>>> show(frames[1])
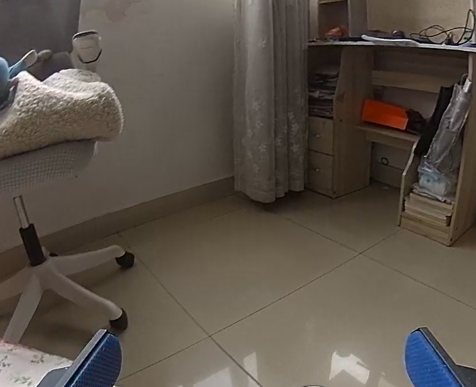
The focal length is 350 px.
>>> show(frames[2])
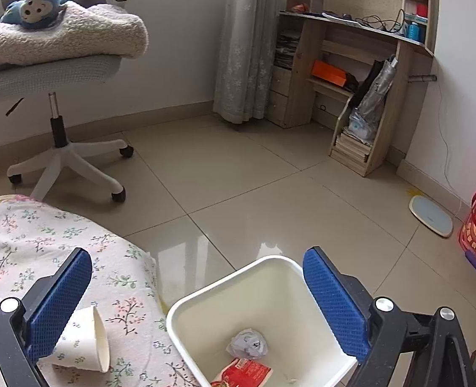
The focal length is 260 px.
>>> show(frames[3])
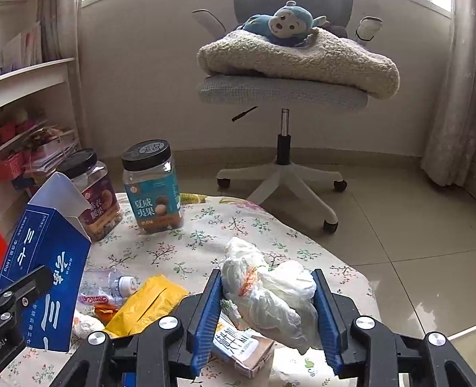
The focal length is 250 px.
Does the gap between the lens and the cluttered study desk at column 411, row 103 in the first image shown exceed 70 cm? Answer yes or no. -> yes
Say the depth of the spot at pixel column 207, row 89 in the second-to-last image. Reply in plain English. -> It's 151.7 cm away.
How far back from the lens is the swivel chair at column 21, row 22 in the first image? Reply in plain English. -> 86.0 cm or so.
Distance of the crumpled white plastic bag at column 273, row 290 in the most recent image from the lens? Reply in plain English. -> The crumpled white plastic bag at column 273, row 290 in the most recent image sits about 9.8 cm away.
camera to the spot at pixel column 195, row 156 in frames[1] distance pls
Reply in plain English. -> 155.1 cm or so.
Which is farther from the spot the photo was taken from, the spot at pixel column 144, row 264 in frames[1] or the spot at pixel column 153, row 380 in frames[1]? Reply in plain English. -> That's the spot at pixel column 144, row 264 in frames[1].
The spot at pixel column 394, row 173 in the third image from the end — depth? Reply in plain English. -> Roughly 163.6 cm from the viewpoint.
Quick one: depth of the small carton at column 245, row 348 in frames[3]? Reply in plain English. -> 23.5 cm from the camera.
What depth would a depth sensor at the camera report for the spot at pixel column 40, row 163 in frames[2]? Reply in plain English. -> The camera is 77.8 cm from the spot at pixel column 40, row 163 in frames[2].
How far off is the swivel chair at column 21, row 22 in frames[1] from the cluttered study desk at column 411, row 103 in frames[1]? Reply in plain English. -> Around 157.0 cm, point to point.
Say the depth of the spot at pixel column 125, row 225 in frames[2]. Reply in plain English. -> The camera is 76.6 cm from the spot at pixel column 125, row 225 in frames[2].
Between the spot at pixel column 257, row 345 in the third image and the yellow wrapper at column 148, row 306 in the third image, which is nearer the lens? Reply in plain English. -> The spot at pixel column 257, row 345 in the third image is the nearer one.
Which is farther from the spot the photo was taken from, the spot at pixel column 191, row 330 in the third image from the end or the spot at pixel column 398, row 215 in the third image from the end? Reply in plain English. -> Looks like the spot at pixel column 398, row 215 in the third image from the end.
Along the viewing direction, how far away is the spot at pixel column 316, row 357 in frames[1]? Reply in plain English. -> 71.6 cm from the camera.
